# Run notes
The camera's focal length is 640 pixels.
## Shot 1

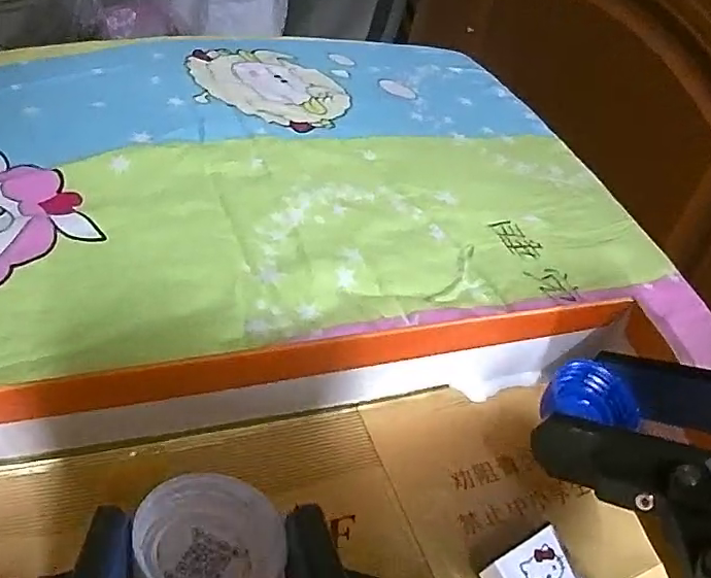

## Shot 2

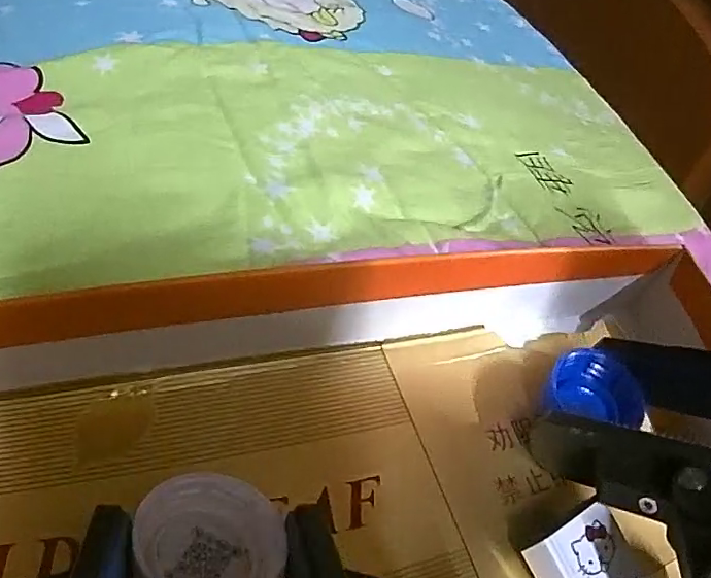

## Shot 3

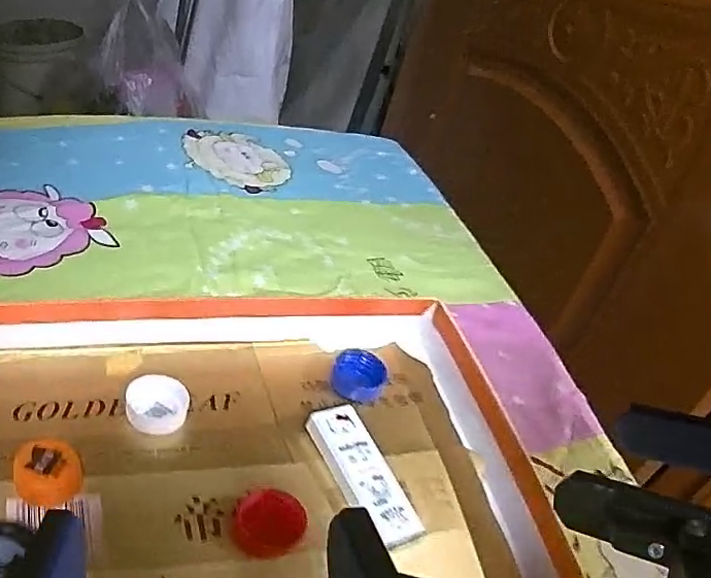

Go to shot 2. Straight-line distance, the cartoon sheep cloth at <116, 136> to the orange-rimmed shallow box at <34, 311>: 10cm.
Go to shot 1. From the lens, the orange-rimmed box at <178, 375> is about 16cm away.
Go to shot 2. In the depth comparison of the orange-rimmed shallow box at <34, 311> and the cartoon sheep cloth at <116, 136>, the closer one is the orange-rimmed shallow box.
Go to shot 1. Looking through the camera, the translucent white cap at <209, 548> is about 11cm away.
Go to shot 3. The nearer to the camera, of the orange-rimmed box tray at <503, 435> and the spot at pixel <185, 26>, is the orange-rimmed box tray at <503, 435>.
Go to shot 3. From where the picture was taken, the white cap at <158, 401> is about 29cm away.
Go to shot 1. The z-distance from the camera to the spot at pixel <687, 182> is 58cm.
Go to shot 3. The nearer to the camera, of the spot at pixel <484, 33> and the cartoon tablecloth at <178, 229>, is the cartoon tablecloth at <178, 229>.
